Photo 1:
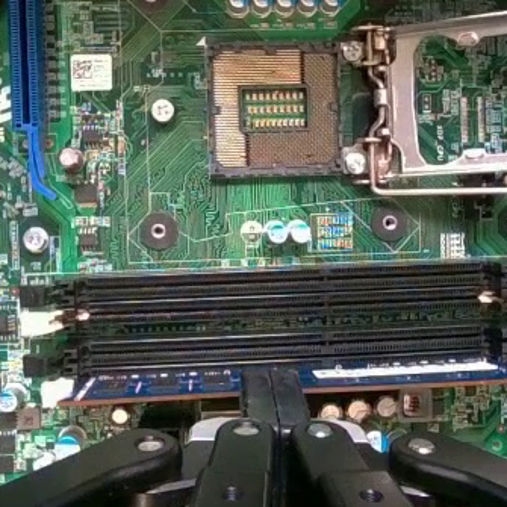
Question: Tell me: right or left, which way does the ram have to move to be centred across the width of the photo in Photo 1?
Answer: left

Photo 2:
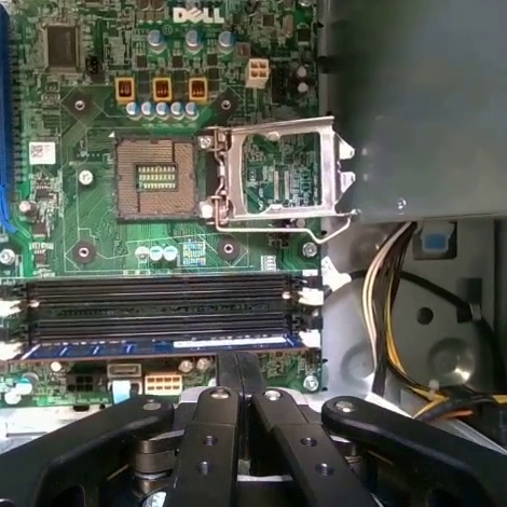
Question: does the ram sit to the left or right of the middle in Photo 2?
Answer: left

